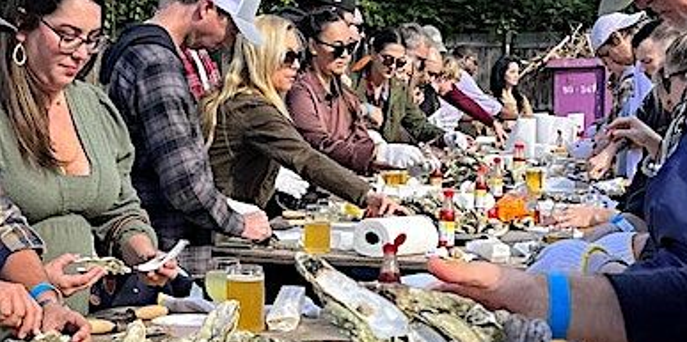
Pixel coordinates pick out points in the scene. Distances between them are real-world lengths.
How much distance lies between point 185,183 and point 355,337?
231 cm

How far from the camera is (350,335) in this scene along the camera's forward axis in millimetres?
3657

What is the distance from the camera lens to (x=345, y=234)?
21.0 feet

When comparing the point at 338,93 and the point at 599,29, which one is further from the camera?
the point at 599,29

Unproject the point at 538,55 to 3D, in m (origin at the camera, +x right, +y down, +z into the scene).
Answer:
(2.47, -1.46, 19.43)

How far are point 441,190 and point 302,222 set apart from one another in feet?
4.19

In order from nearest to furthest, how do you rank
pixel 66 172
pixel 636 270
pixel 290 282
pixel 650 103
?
pixel 636 270
pixel 66 172
pixel 290 282
pixel 650 103

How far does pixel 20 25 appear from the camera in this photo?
4814mm

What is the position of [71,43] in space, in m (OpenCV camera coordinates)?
(-0.86, -0.40, 4.75)

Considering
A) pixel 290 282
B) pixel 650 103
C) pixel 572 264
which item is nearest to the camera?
pixel 572 264

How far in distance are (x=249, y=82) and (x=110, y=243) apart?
2033mm

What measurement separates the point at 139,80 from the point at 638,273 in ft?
11.7

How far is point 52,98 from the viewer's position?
4.88 meters

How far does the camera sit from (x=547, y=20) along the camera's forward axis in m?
20.4

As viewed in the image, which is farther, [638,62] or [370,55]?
[370,55]

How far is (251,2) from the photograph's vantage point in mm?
6821

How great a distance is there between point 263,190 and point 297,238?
2.56 feet

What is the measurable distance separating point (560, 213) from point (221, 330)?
4.05 meters

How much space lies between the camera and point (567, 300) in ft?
8.01

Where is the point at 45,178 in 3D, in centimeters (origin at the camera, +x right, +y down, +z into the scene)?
(-95, 2, 480)

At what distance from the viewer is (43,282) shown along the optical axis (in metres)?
4.12

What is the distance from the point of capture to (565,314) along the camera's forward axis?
244 cm

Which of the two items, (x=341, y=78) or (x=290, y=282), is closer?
(x=290, y=282)
